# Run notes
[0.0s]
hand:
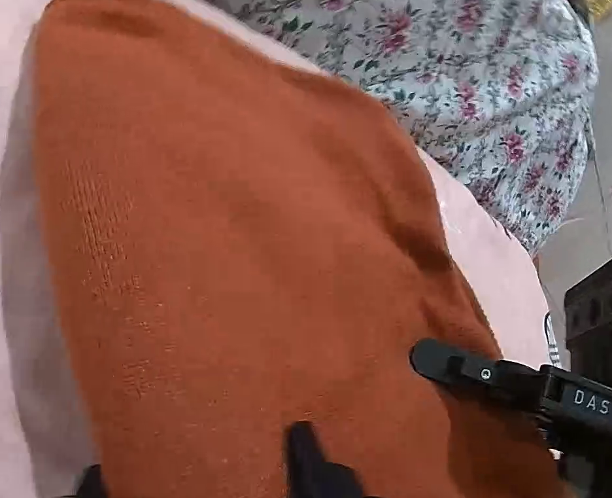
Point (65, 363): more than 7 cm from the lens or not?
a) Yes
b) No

a) Yes

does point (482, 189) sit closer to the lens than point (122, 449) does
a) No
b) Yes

a) No

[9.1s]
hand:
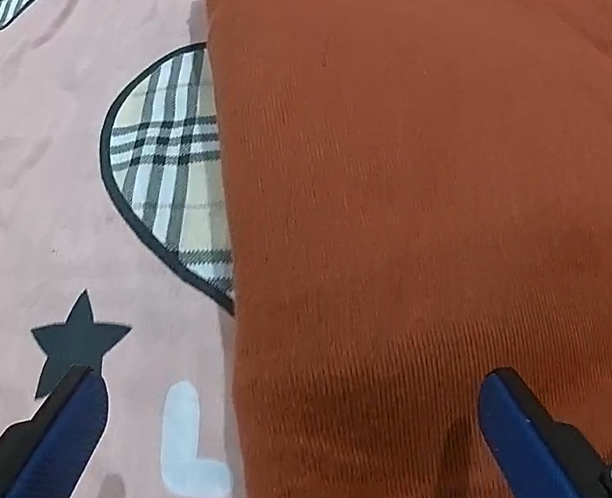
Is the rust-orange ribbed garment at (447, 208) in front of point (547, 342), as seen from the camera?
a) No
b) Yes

a) No

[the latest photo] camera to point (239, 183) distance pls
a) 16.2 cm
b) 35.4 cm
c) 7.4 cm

a) 16.2 cm

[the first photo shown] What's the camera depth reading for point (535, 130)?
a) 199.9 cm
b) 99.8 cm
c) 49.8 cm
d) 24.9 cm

c) 49.8 cm

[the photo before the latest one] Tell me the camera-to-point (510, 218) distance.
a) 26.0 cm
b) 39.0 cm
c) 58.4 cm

c) 58.4 cm

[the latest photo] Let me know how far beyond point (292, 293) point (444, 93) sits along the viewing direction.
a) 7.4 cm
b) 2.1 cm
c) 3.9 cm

c) 3.9 cm

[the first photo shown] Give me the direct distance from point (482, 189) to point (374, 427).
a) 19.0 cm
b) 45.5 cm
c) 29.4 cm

b) 45.5 cm

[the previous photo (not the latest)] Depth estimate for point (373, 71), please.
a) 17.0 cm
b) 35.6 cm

b) 35.6 cm

